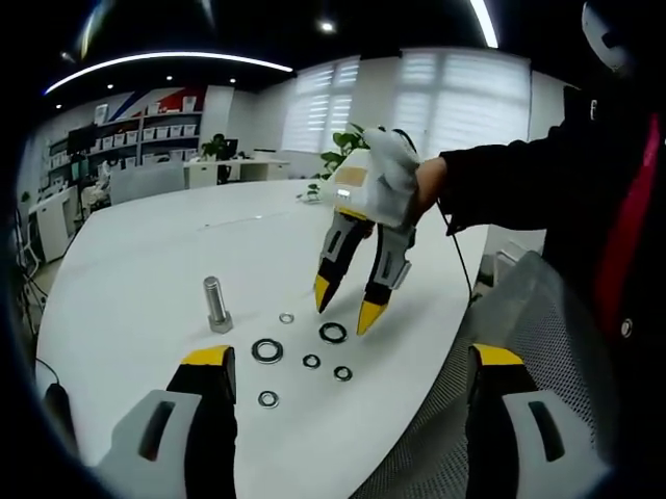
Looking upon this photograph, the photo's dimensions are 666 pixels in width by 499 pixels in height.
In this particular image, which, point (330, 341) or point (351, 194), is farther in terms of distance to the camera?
point (330, 341)

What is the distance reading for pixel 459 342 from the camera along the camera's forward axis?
26.8 centimetres

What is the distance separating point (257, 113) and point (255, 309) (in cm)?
627.3

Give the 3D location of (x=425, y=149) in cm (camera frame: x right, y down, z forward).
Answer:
(98.6, -132.1, 242.5)

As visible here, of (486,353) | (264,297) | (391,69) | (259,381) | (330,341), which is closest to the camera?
(486,353)

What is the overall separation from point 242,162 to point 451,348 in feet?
11.18

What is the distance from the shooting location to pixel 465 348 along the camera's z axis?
24.9 centimetres

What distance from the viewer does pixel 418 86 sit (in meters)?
2.20

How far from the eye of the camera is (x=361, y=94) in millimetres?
2777

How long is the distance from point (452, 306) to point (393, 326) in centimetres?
13.8

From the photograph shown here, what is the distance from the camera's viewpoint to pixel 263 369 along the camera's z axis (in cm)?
19.3

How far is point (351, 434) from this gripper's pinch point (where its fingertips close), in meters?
0.10

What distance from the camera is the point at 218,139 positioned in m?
2.78

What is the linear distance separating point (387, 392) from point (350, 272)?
23.9cm

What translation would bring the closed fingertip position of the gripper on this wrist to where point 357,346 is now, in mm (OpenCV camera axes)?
(9, 52, 131)

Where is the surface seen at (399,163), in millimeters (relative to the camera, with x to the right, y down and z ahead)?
(36, -63, 141)

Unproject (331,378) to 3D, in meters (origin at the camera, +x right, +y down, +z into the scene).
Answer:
(-0.016, 0.128, 0.199)

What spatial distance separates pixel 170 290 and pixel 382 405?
12.95 inches

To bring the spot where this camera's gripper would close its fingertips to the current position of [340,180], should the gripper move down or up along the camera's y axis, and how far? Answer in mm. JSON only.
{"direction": "up", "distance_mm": 115}

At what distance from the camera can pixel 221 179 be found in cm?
294.8

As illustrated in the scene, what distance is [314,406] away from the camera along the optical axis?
0.17m

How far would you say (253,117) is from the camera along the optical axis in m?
4.83

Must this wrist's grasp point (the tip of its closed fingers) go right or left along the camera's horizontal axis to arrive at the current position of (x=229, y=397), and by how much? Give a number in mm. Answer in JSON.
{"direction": "left", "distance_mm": 52}

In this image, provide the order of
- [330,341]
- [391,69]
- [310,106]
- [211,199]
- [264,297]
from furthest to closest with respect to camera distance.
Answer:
[310,106] → [391,69] → [211,199] → [264,297] → [330,341]

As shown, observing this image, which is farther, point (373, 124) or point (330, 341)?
point (373, 124)

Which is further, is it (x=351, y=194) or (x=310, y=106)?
(x=310, y=106)

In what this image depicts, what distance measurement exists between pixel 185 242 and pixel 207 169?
2659 millimetres
